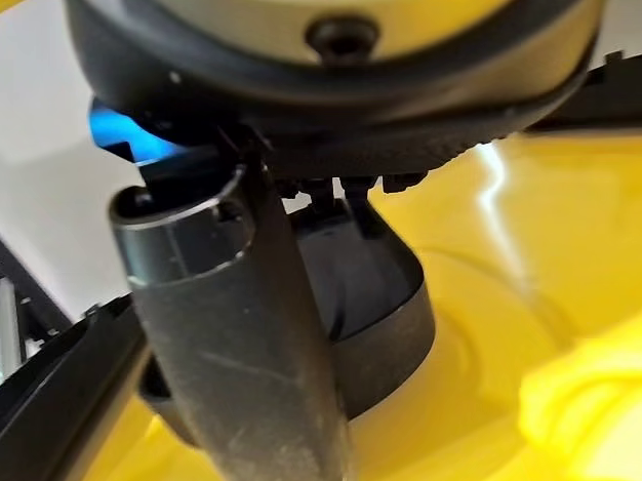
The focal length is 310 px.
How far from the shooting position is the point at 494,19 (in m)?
0.043

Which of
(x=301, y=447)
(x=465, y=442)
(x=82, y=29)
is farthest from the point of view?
(x=465, y=442)

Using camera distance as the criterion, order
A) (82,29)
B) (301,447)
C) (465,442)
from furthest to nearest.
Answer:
(465,442)
(301,447)
(82,29)

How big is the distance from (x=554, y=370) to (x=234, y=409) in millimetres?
105

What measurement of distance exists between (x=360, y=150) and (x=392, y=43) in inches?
0.82

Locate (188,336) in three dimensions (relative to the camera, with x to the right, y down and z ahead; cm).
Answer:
(-2.3, 1.7, 5.4)

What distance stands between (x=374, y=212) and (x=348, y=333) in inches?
1.97

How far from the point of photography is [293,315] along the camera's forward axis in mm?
61

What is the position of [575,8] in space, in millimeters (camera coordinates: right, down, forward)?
(37, -34, 45)

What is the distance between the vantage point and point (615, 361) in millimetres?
95

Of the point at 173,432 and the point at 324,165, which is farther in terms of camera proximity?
the point at 173,432

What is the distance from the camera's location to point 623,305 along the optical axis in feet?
0.363

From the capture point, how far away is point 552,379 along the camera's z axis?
10.0cm

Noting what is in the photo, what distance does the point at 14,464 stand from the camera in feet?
0.469

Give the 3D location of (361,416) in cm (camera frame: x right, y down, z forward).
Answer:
(1.6, 6.9, 11.9)

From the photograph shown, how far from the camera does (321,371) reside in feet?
0.222

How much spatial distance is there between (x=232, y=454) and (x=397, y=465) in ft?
0.200

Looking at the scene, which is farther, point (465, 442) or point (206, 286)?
point (465, 442)

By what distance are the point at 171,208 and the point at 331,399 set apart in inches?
2.13

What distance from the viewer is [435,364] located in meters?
0.125

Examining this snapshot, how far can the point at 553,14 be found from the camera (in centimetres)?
4.4

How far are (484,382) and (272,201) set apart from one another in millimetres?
102

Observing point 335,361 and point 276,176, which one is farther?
point 335,361
